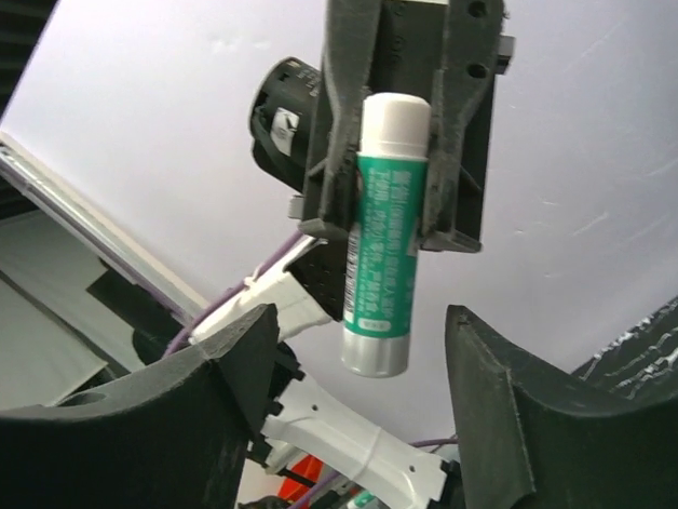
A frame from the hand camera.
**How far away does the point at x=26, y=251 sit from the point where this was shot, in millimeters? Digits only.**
3358

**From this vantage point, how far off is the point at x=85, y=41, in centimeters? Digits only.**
74.0

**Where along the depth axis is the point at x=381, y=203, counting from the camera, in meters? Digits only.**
0.117

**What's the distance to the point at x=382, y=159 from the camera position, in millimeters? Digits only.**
116

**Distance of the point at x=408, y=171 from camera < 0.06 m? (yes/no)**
No.

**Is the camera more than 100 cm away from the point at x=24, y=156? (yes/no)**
No.

